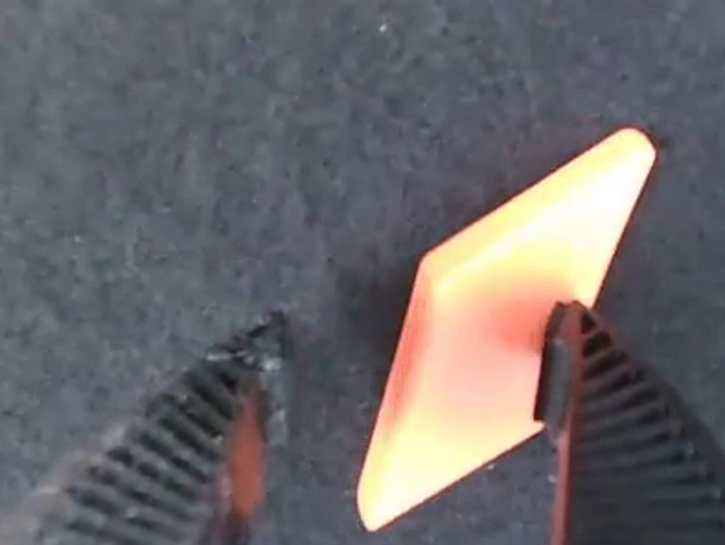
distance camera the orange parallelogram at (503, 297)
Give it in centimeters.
About 12.0 centimeters
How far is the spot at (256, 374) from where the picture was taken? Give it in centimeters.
About 11.4 centimeters
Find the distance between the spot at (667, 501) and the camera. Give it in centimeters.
About 9.1 centimeters
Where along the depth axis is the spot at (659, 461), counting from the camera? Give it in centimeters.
About 9.7 centimeters
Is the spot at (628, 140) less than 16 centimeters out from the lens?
Yep
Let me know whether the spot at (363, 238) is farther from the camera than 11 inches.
Nope
